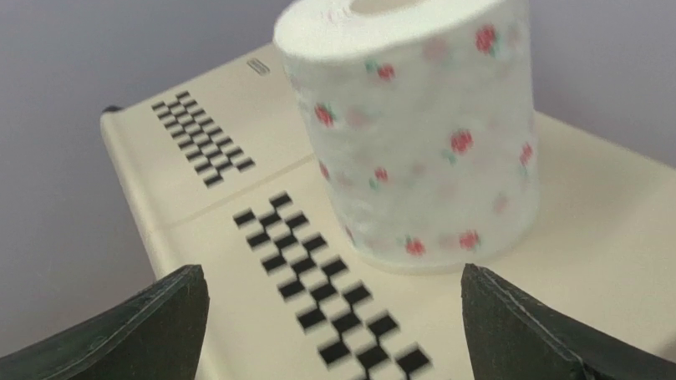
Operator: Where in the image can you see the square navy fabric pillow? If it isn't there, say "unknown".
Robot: unknown
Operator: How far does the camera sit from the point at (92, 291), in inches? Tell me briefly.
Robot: 28.8 in from the camera.
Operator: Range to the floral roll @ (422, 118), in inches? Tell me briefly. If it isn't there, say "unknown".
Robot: Looks like 8.4 in.
